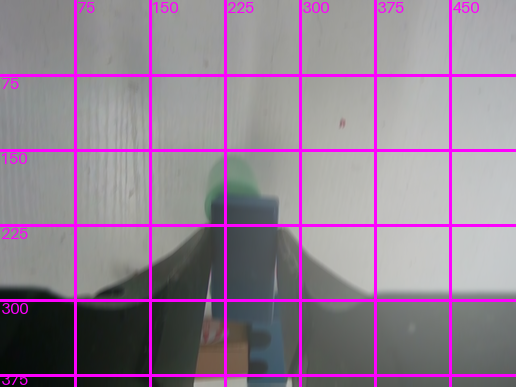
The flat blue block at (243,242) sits 1.0 cm from the gripper's fingertips.
